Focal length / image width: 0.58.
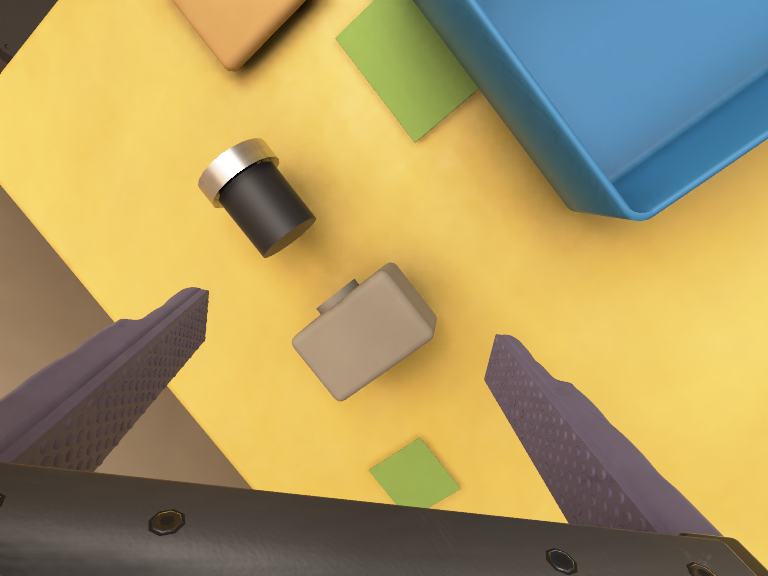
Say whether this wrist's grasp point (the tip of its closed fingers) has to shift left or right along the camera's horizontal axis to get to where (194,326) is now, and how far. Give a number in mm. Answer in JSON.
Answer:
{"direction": "left", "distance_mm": 62}

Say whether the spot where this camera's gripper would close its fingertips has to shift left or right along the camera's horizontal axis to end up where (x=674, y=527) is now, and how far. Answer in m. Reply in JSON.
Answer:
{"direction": "right", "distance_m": 0.077}

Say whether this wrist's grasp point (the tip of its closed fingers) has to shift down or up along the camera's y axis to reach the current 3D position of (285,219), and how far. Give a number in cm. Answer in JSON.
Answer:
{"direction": "up", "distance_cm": 6.9}

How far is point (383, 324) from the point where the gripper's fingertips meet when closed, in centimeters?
10.5

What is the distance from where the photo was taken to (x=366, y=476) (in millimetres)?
422

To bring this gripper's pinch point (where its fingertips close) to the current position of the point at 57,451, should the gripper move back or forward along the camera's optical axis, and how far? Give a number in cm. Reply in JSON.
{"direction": "back", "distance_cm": 10.9}

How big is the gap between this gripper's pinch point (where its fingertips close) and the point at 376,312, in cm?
10.4

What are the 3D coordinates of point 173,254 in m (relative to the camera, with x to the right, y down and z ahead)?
(-0.190, -0.030, 0.410)

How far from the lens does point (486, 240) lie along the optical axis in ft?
1.187

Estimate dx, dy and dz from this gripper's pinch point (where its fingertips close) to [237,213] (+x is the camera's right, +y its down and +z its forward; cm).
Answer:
(-8.7, -7.3, 10.6)

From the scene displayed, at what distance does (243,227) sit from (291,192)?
0.041 meters

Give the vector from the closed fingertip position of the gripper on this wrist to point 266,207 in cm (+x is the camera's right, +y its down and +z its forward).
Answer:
(-6.5, -7.6, 10.0)

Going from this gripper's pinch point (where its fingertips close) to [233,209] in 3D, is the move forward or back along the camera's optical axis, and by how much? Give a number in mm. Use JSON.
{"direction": "forward", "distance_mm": 106}

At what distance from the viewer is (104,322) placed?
113.5 cm

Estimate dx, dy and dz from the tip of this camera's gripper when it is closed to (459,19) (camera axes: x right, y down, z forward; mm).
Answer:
(55, -169, 43)

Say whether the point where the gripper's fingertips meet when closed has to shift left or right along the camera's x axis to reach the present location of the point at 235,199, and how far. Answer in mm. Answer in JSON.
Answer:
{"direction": "left", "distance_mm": 86}

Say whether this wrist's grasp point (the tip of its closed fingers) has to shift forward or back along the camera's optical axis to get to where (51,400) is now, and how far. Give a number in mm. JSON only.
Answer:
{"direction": "back", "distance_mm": 105}

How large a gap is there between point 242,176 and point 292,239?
0.060 meters

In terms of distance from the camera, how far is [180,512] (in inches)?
2.58

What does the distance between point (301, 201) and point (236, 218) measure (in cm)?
4.6
